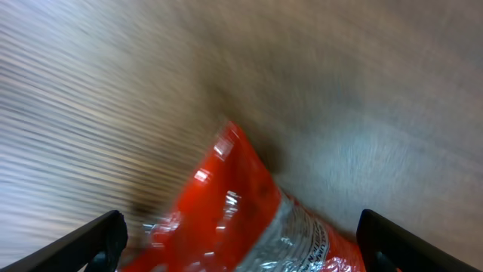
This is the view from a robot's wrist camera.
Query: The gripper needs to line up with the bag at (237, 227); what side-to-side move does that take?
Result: 1 millimeter to the left
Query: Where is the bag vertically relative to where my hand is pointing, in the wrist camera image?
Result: 6 millimeters down
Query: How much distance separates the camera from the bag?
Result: About 102 millimeters
